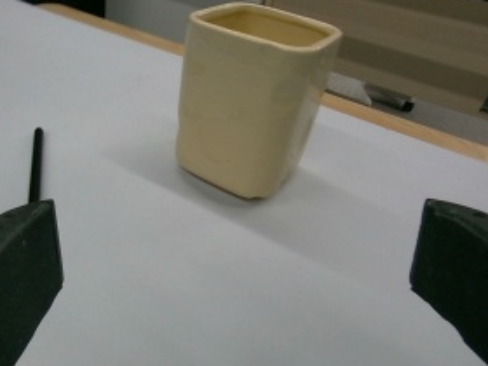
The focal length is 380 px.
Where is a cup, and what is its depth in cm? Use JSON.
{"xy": [253, 98], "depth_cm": 21.7}
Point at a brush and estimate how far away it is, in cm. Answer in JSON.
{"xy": [33, 164], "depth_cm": 26.2}
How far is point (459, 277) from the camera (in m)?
0.079
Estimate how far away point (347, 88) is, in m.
1.838
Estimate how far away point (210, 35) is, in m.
0.214
